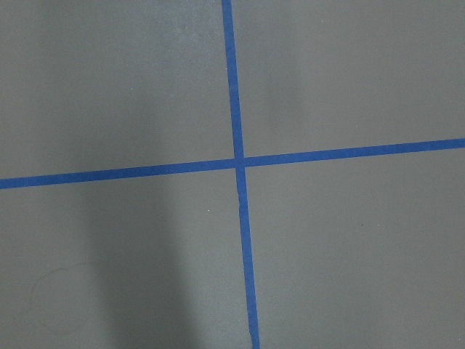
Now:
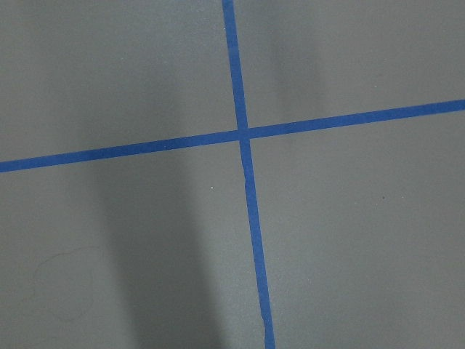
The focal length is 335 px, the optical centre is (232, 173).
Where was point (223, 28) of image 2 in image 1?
[225, 68]
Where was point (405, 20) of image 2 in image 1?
[382, 71]
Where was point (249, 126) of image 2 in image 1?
[245, 156]
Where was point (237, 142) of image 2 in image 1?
[234, 169]
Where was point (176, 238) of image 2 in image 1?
[172, 257]
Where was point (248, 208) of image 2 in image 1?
[241, 230]
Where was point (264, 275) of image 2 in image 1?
[253, 293]
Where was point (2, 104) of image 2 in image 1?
[13, 124]
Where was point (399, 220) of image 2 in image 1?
[375, 245]
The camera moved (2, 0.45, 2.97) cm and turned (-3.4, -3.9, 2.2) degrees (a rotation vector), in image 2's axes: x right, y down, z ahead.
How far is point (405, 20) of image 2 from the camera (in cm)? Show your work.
Match in image 1: (382, 71)
Lens distortion: small
With the camera's turn undone = (382, 71) rotated by (3.4, 3.9, -2.2) degrees = (409, 38)
Disparity in y = 38 - 20 = 18 px
Pixels from centre = 38 - 173 = -135 px
Depth = (focal length * move down - pixels from centre * move ahead) / disparity = (335 * 0.45 - (-135) * 2.97) / 18 = (150.75 - (-400.95)) / 18 = 551.7 / 18 = 30.7 cm
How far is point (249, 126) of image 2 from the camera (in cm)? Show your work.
Match in image 1: (245, 156)
Lens distortion: small
With the camera's turn undone = (245, 156) rotated by (3.4, 3.9, -2.2) degrees = (267, 135)
Disparity in x = 267 - 249 = 18 px
Pixels from centre = 267 - 232 = 35 px
Depth = (focal length * move right - pixels from centre * move ahead) / disparity = (335 * 2 - 35 * 2.97) / 18 = (670 - 103.95) / 18 = 566.05 / 18 = 31.4 cm
